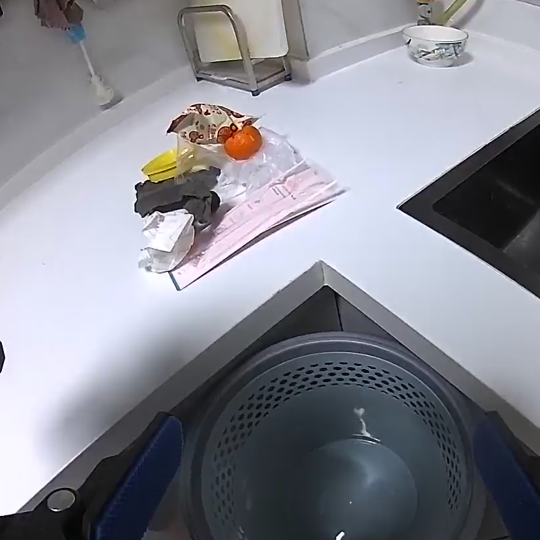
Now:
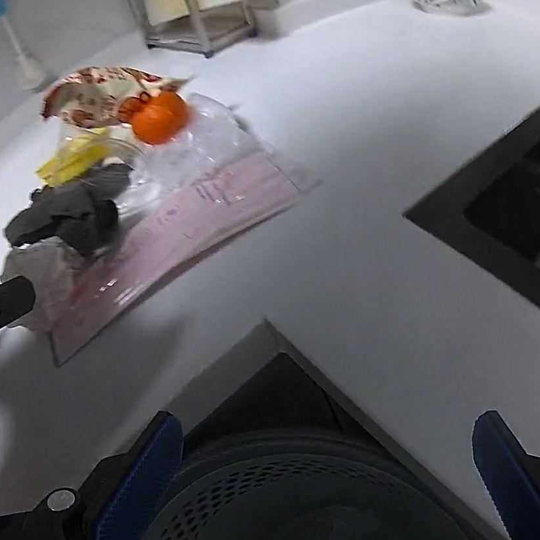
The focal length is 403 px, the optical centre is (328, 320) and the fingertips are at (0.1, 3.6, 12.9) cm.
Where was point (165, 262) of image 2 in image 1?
[255, 230]
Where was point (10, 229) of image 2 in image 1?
[143, 203]
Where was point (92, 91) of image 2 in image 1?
[202, 120]
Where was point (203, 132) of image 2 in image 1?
[272, 154]
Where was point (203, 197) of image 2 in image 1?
[277, 194]
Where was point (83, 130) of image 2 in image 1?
[193, 144]
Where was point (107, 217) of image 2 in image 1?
[216, 201]
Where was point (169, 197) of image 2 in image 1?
[255, 193]
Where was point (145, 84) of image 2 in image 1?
[233, 119]
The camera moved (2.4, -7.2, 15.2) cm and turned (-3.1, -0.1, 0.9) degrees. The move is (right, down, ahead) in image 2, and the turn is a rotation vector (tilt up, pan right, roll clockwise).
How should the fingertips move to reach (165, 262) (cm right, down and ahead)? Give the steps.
In image 1: (255, 230)
Lens distortion: too large to triangulate
Depth ≈ 22.1 cm
Right of the camera ≈ -9.5 cm
Down from the camera ≈ -3.4 cm
From the fingertips = (right, down, depth) − fingertips = (-9.5, -3.4, 22.1) − (0.1, 3.6, 12.9) = (-9.6, -7.0, 9.2) cm
Is that point where the fingertips would close? no
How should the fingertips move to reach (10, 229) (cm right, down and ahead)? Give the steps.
In image 1: (143, 203)
Lens distortion: too large to triangulate
Depth ≈ 19.6 cm
Right of the camera ≈ -20.6 cm
Down from the camera ≈ -5.9 cm
From the fingertips = (right, down, depth) − fingertips = (-20.6, -5.9, 19.6) − (0.1, 3.6, 12.9) = (-20.7, -9.5, 6.7) cm
Is that point where the fingertips would close? no
